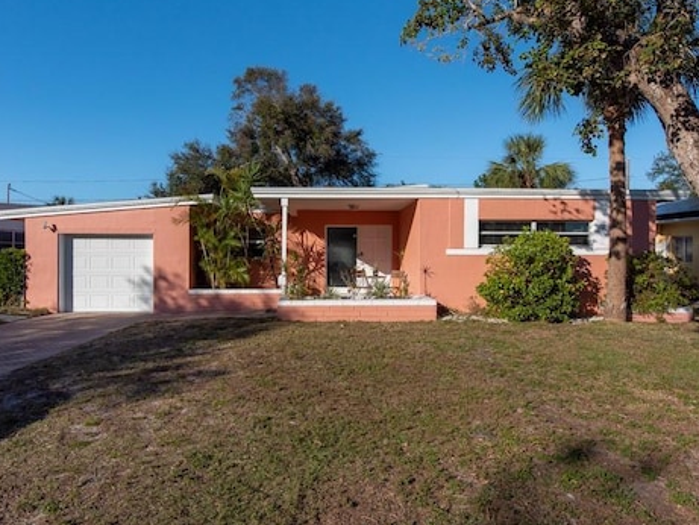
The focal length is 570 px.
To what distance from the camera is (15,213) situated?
14069 millimetres

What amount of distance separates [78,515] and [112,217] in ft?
38.0

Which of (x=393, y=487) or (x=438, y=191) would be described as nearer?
(x=393, y=487)

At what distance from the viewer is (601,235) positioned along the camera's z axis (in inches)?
513

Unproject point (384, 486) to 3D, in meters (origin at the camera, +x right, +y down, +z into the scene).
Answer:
(0.23, 1.48, 3.81)

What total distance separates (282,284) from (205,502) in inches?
395

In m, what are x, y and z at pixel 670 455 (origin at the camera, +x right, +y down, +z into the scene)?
(2.45, 1.47, 4.42)

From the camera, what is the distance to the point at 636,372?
7.17 meters

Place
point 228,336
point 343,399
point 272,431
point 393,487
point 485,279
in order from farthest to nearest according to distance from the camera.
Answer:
1. point 485,279
2. point 228,336
3. point 343,399
4. point 272,431
5. point 393,487

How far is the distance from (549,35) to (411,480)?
4.38 m

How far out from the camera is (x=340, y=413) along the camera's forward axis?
5.31 meters

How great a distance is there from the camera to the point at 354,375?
6.79 metres

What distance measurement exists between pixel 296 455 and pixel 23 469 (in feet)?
6.41

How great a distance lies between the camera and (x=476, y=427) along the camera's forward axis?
196 inches

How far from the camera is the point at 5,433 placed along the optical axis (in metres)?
4.88

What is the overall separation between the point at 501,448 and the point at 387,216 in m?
11.9

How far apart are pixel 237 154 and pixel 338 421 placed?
2591 centimetres

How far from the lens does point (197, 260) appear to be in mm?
14387

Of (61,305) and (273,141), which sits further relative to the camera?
(273,141)

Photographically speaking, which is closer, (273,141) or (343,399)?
(343,399)

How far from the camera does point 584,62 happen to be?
5.09m

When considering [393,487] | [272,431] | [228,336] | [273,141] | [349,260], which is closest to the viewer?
[393,487]

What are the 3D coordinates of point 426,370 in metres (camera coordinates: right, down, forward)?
(0.95, 1.33, 7.06)
